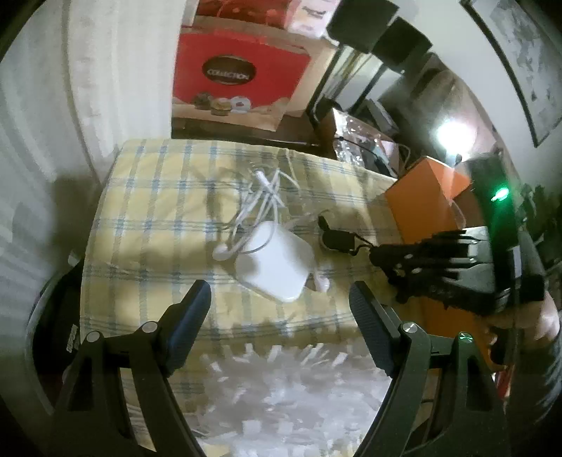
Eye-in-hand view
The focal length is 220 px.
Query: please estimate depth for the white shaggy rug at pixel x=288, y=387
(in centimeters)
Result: About 10.2 centimeters
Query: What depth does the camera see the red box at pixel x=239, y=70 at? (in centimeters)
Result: About 36.4 centimeters
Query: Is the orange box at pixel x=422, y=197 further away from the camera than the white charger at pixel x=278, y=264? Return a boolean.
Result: True
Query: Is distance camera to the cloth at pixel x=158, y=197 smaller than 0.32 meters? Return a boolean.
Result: True
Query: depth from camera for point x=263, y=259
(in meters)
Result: About 0.170 meters
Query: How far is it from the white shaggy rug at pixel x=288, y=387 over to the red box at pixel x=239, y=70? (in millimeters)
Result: About 504 millimeters
